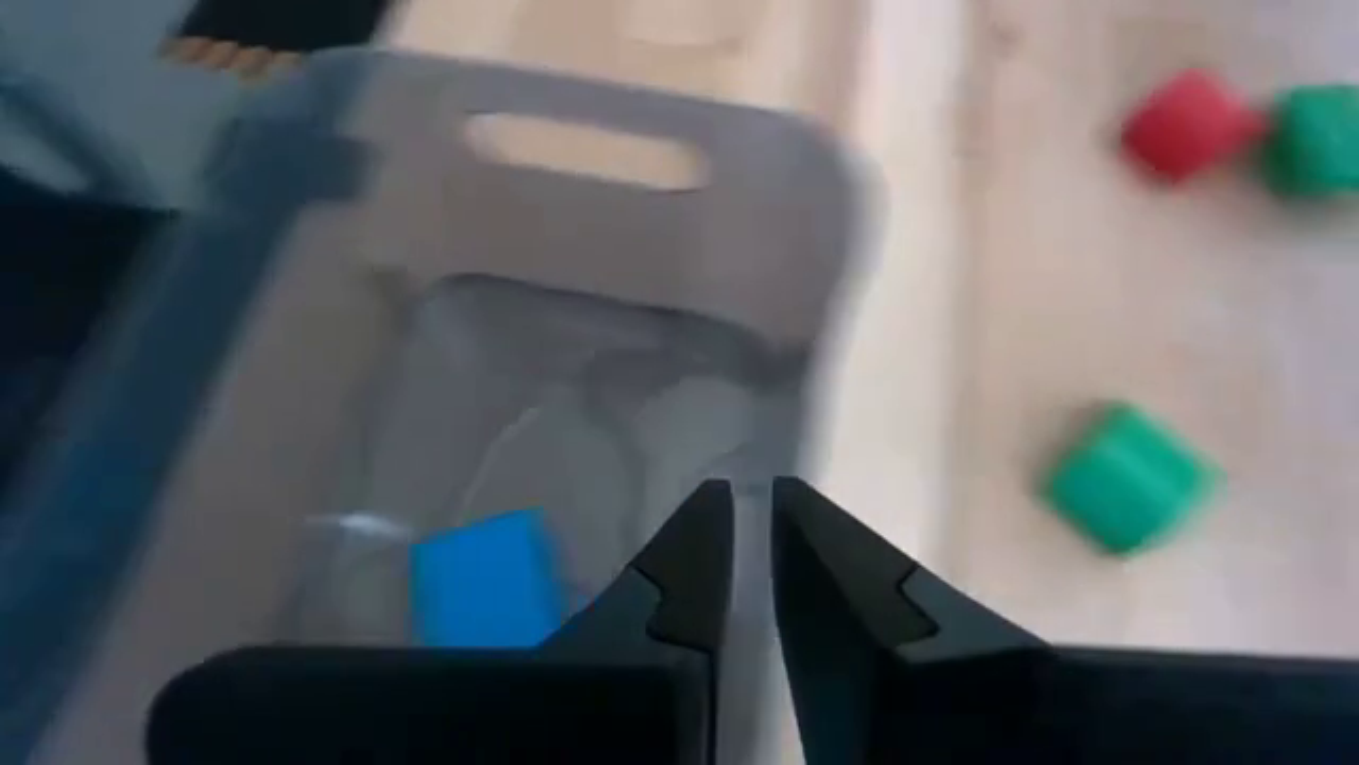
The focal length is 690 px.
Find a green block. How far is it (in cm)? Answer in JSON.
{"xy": [1130, 481], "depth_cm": 18.5}
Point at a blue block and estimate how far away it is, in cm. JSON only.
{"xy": [489, 602], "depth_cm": 16.2}
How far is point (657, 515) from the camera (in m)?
0.196
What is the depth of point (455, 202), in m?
0.228
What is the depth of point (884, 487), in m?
0.200
